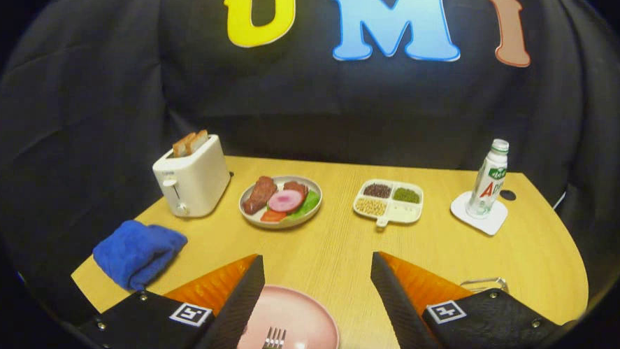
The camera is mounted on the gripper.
the pink plate at (305, 326) depth (millimeters): 241
measured distance the pink plate at (305, 326) to the spot at pixel (408, 158) (millimeters): 599
the worktop at (350, 243) depth value (millimeters): 404
